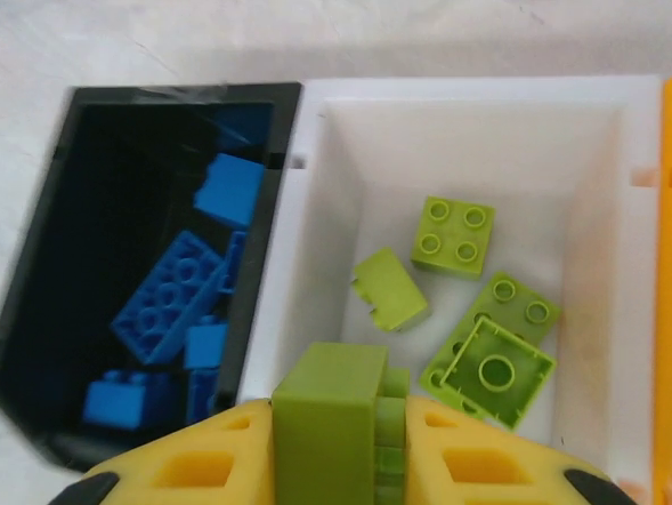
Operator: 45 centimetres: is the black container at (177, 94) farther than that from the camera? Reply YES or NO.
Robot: NO
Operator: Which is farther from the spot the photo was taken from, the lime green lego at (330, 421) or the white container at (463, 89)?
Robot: the white container
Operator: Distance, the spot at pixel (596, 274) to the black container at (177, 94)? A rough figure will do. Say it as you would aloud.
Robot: eighteen centimetres
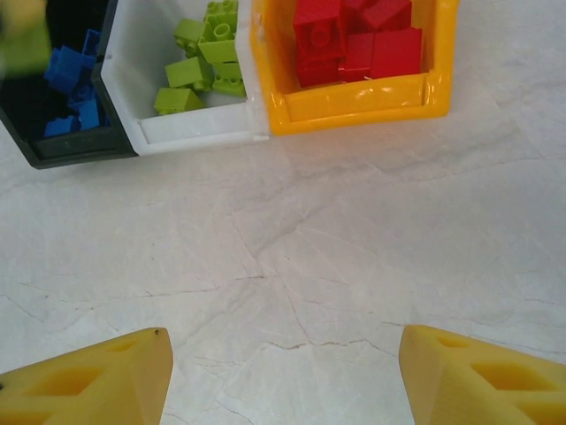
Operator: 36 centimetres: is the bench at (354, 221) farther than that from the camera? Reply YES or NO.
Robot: NO
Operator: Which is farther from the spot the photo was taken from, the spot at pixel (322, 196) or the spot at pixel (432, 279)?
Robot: the spot at pixel (322, 196)
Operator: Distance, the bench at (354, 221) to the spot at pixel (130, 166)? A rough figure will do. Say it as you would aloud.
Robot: twenty-two centimetres
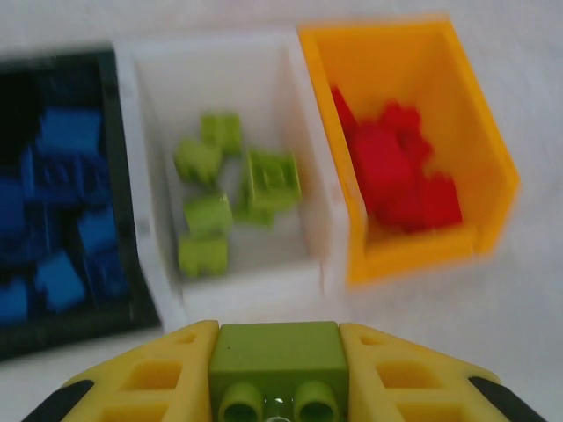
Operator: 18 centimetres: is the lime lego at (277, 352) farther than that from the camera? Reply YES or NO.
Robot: NO
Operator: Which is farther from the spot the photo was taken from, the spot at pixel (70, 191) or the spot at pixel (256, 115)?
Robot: the spot at pixel (256, 115)
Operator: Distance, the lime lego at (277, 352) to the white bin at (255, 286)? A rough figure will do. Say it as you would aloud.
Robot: fifteen centimetres
